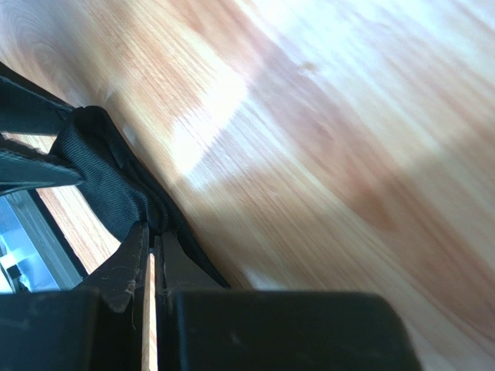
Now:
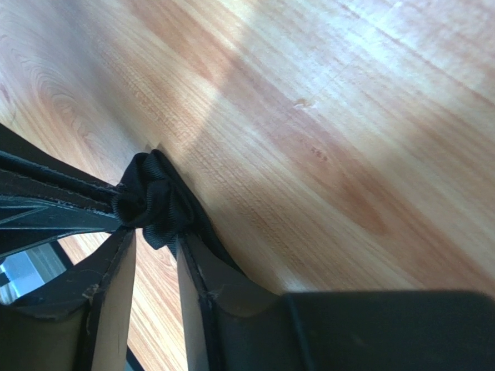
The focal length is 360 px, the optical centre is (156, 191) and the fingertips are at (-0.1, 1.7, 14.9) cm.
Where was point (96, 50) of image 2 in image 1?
out of view
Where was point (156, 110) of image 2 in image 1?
[141, 67]
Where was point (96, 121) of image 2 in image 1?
[78, 76]
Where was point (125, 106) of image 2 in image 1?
[107, 61]
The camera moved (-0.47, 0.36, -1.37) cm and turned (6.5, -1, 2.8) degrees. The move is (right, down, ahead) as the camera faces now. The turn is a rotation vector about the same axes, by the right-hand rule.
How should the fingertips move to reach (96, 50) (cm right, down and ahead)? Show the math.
In image 1: out of view, so can't triangulate
Estimated depth ~ 15.3 cm
Right of the camera = (x - centre x) * depth / focal length = (96 - 156) * 15.3 / 360 = -2.5 cm
Down from the camera = (y - centre y) * depth / focal length = (50 - 191) * 15.3 / 360 = -6.0 cm
Offset = (right, down, depth) - fingertips = (-2.5, -6.0, 15.3) - (-0.1, 1.7, 14.9) = (-2.4, -7.7, 0.4) cm
Between the fingers? no
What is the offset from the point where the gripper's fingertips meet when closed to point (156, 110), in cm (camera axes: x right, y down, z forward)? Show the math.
In image 1: (141, 67)
Lens distortion: small
Corrected for the turn = (141, 67) rotated by (-6.5, 1, -2.8) degrees = (143, 112)
Disparity in x = 143 - 156 = -13 px
Pixels from centre = 143 - 156 = -13 px
Depth = (focal length * move right - pixels from centre * move ahead) / disparity = (360 * (-0.47) - (-13) * (-1.37)) / (-13) = (-169.2 - 17.81) / (-13) = -187.01 / (-13) = 14.4 cm
Right of the camera = (x - centre x) * depth / focal length = (156 - 156) * 14.4 / 360 = 0.0 cm
Down from the camera = (y - centre y) * depth / focal length = (110 - 191) * 14.4 / 360 = -3.2 cm
Offset = (right, down, depth) - fingertips = (0.0, -3.2, 14.4) - (-0.1, 1.7, 14.9) = (0.1, -4.9, -0.5) cm
Between the fingers? no
